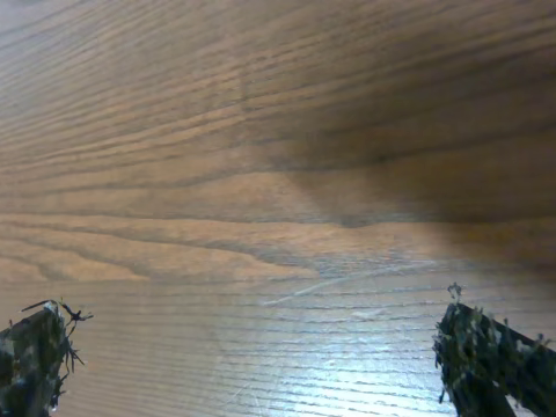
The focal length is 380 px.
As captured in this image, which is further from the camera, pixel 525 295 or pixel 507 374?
pixel 525 295

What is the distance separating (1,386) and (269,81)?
0.17 metres

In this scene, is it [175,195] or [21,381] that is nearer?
[21,381]

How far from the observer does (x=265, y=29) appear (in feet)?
0.63

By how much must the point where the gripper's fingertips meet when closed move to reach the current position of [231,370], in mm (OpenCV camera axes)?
(-15, 47, 94)

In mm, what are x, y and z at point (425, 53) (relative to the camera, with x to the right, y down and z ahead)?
(61, -64, 161)

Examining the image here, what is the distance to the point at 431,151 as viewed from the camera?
0.518 ft

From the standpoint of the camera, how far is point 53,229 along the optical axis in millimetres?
254

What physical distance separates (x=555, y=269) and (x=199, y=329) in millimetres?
156

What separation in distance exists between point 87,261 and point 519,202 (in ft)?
0.77

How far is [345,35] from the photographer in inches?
6.92

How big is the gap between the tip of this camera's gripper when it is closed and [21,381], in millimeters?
49

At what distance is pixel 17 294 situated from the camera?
26.7 centimetres

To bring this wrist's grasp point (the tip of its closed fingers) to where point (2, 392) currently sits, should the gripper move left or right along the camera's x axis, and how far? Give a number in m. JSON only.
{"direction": "left", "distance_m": 0.045}

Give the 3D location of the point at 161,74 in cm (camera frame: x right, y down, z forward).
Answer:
(-7.1, -8.1, 22.1)

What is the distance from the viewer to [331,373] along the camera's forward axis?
168 mm

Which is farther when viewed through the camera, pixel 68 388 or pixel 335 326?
pixel 68 388

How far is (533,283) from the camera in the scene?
0.464ft

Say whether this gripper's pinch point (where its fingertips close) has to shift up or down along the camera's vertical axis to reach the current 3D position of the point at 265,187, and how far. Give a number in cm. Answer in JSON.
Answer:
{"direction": "up", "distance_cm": 4.5}

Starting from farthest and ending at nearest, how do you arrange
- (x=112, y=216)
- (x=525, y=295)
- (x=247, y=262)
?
(x=112, y=216) → (x=247, y=262) → (x=525, y=295)

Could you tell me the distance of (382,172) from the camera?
16.5 cm

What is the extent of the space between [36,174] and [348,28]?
240 millimetres

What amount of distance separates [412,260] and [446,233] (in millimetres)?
16

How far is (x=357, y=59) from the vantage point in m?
0.17

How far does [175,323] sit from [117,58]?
0.17 meters

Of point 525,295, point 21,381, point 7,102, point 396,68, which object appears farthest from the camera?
point 7,102

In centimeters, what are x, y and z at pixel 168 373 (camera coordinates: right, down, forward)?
(-6.1, 9.2, 20.4)
